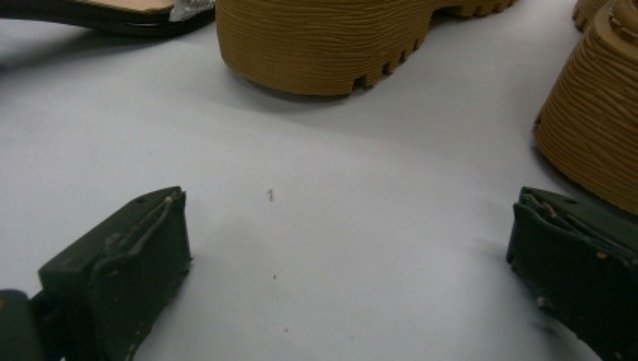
1. How far does the camera sit from the spot at pixel <170, 164>?
1. 20 cm
2. 12 cm
2. 12 cm
2. What distance is the spot at pixel <322, 103> from the camera at?
1. 15 cm
2. 54 cm
3. 29 cm
1. 15 cm
3. Is it more than 6 cm from the camera to the spot at pixel <246, 248>?
1. Yes
2. No
1. Yes
4. Tell which is farther away: the spot at pixel <537, 266> or the spot at pixel <191, 24>.
1. the spot at pixel <191, 24>
2. the spot at pixel <537, 266>
1. the spot at pixel <191, 24>
5. What distance is there between the spot at pixel <289, 242> and the spot at pixel <537, 266>?
1. 7 cm
2. 4 cm
1. 7 cm
6. Guess how far the spot at pixel <289, 242> is from the lens.
1. 10 cm
2. 6 cm
3. 17 cm
4. 4 cm
1. 10 cm
7. What is the direct line distance between the spot at pixel <450, 330> and the spot at pixel <170, 164>?
1. 23 cm
2. 48 cm
3. 11 cm
3. 11 cm
